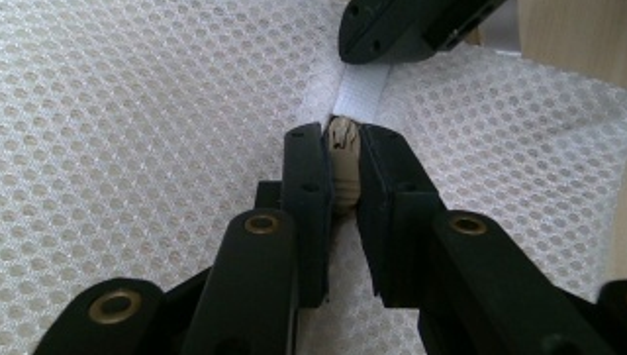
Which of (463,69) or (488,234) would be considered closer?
(488,234)

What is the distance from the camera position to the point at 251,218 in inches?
2.81

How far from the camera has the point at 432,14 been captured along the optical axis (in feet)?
0.312

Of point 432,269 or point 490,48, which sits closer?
point 432,269

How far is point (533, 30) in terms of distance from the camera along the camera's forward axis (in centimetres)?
14.2

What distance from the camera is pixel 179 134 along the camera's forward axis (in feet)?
0.382

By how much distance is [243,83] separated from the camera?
123 mm

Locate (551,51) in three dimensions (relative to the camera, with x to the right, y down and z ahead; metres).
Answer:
(0.080, -0.042, 0.141)

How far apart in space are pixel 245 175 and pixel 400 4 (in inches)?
2.30

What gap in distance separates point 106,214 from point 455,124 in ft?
0.333

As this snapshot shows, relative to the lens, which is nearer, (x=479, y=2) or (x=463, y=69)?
(x=479, y=2)

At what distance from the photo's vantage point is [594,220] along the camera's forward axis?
12.8 cm

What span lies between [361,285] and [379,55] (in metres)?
0.060

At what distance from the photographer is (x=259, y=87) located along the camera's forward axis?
124 mm

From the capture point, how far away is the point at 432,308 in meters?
0.073

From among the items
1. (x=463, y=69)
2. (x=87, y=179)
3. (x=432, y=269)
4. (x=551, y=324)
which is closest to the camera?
(x=551, y=324)

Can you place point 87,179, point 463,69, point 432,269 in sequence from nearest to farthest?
point 432,269
point 87,179
point 463,69

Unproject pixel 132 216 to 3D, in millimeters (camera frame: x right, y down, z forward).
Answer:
(-47, 10, 110)

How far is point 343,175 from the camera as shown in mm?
96

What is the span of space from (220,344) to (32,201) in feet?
0.278

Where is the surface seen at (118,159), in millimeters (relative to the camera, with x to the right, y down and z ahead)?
(-52, -5, 112)

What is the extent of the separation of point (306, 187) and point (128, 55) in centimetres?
7.6

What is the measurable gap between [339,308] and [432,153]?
2.04 inches
